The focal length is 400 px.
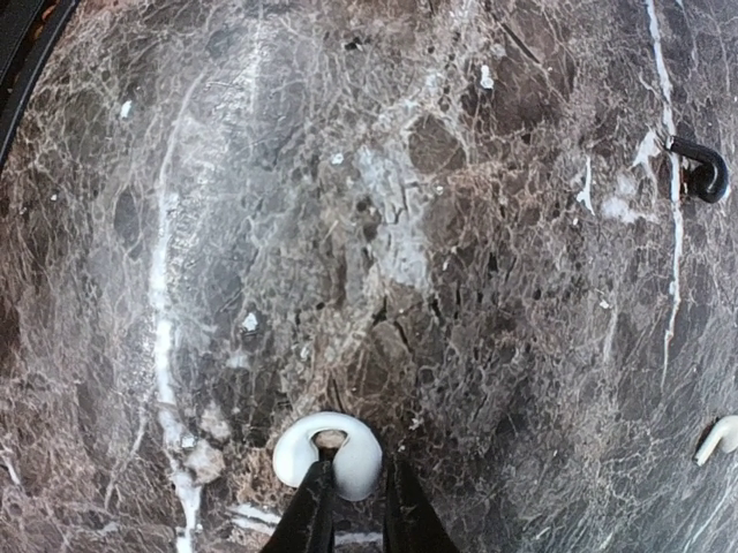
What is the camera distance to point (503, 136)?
103 mm

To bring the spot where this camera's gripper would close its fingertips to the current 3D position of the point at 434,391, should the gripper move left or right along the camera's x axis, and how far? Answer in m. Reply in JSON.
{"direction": "right", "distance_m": 0.021}

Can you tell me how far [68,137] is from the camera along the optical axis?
0.091m

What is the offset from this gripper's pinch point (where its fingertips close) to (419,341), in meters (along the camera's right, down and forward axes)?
(0.016, -0.035, 0.010)

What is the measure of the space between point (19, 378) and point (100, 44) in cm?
10.9

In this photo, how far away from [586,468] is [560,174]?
10.0 cm

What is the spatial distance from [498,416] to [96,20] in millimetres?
178

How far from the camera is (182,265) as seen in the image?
97 mm

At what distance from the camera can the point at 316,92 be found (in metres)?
0.098

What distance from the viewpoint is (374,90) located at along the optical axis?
9.9 cm

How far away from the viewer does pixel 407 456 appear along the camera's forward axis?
0.344 ft

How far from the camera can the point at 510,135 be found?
10.3 centimetres

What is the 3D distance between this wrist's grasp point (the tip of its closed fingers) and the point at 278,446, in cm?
2.4

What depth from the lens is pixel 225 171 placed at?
3.80 inches

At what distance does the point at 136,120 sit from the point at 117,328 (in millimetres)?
59

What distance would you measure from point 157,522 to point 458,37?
0.581ft

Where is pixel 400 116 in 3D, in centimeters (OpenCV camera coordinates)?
(1.1, -4.3, 10.0)

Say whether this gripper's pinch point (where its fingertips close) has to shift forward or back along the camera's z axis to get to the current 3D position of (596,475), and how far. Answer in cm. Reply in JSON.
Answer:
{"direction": "forward", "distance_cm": 1.9}

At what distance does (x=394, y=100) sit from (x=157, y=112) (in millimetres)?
66

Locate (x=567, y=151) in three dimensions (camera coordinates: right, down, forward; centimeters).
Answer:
(6.4, -3.9, 10.5)

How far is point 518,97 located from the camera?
0.338ft

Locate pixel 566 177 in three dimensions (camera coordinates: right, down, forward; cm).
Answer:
(6.3, -3.0, 10.6)
